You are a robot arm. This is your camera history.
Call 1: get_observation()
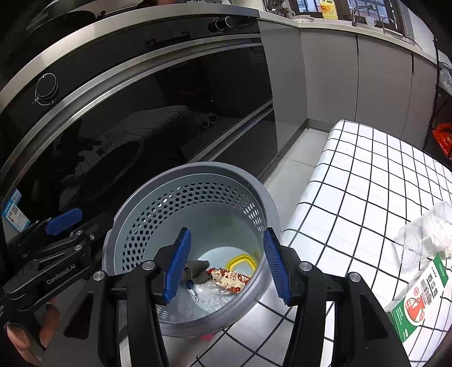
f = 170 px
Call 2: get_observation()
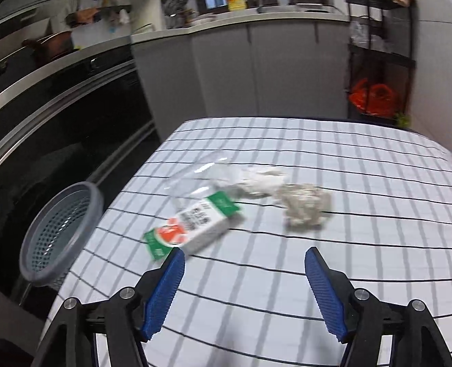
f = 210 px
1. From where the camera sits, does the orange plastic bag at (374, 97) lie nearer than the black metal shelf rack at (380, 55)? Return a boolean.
false
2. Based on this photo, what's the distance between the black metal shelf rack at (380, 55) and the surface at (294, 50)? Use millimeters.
514 millimeters
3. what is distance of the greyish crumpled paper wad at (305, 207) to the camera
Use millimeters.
218 millimeters
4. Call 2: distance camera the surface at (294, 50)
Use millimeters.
911 millimeters
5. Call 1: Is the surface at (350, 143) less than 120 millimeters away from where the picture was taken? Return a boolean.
false
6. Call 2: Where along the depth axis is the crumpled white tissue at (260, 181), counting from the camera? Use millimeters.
296 millimeters
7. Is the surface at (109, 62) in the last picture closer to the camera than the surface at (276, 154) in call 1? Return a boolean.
true
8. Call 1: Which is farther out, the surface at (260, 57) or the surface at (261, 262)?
the surface at (260, 57)
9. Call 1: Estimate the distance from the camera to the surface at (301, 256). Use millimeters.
174 millimeters
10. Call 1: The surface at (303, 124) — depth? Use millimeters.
1057 millimeters
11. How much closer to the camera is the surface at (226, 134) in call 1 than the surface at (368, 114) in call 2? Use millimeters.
155 millimeters
